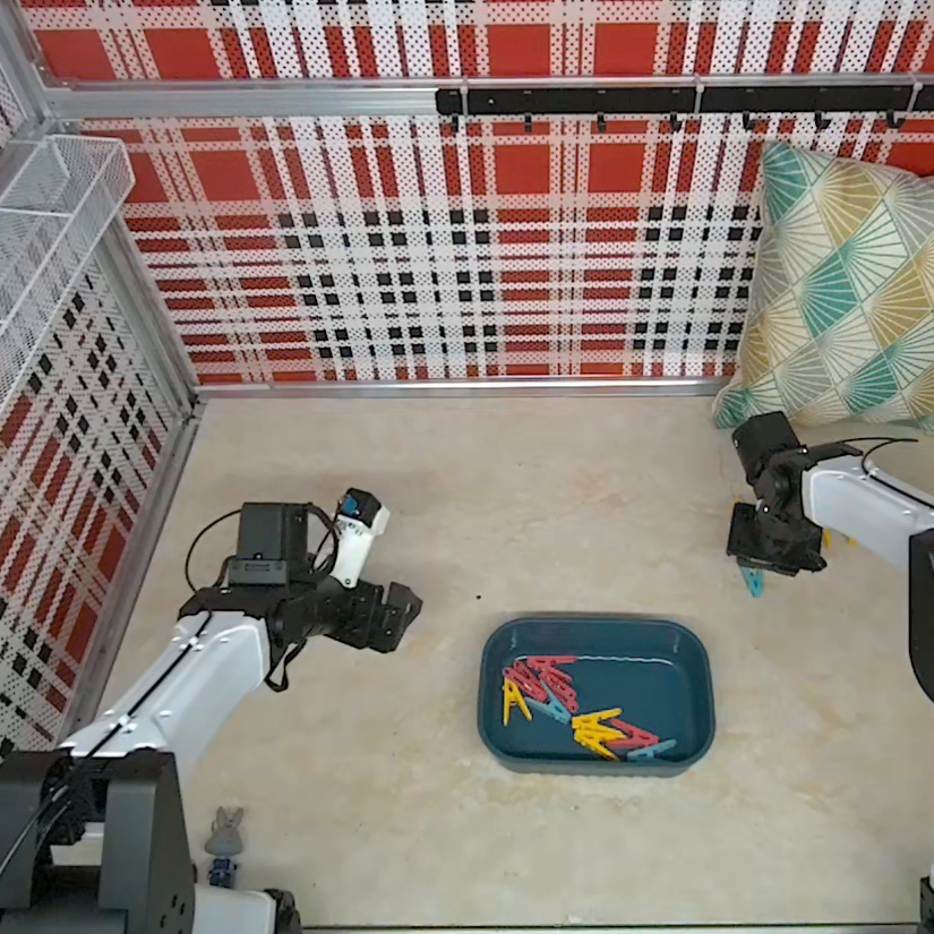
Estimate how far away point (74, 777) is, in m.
0.46
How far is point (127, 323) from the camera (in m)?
1.13
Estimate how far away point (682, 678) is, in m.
0.94
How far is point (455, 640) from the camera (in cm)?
98.2
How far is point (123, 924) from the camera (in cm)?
42.8
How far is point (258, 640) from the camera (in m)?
0.62
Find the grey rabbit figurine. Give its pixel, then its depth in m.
(224, 840), 0.814 m
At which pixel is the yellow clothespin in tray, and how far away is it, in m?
(592, 730), 0.897 m
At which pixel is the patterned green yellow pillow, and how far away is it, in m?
(891, 301), 0.964 m
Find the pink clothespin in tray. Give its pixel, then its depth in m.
(539, 676), 0.936 m
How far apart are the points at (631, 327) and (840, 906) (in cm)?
78.8
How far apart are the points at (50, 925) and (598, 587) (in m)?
0.70
